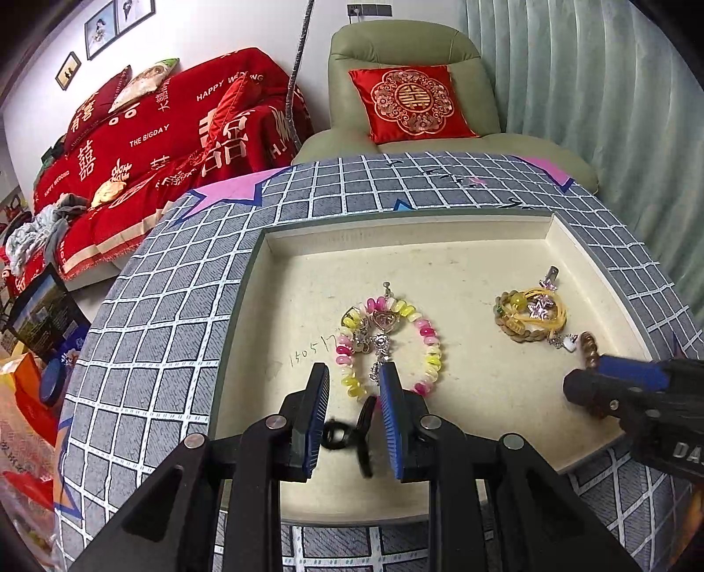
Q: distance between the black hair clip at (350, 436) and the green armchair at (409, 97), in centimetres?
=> 105.5
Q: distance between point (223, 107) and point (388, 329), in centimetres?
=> 106.5
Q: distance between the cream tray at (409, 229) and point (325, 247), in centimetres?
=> 7.6
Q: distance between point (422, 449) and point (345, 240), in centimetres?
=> 19.0
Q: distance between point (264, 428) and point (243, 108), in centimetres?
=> 109.4
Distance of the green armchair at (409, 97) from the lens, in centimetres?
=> 77.2
